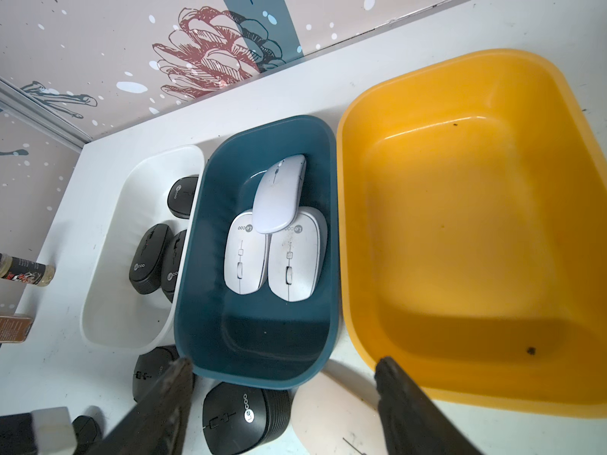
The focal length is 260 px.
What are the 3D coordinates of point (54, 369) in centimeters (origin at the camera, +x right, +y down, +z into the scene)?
(-39.8, 21.1, 37.9)

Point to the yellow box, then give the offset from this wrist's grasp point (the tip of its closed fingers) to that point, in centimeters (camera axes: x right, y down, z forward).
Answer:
[473, 236], offset (15.7, -4.2, 14.4)

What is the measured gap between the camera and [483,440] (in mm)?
195

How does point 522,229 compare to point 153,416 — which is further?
point 522,229

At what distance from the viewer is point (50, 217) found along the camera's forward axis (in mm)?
587

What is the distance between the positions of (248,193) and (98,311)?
0.24m

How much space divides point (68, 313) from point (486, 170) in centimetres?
63.0

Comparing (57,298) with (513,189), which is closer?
(513,189)

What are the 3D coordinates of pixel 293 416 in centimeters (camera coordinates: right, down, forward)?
(-1.0, 15.7, 22.8)

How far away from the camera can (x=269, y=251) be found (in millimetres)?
282

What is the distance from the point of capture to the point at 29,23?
40.5cm

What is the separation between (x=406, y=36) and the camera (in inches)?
13.74

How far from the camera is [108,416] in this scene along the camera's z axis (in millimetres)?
313

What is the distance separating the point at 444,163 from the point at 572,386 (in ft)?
0.60

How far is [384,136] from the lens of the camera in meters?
0.30

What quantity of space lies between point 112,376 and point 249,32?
531 mm

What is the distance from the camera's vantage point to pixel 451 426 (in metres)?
0.07

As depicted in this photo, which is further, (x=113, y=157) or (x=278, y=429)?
(x=113, y=157)
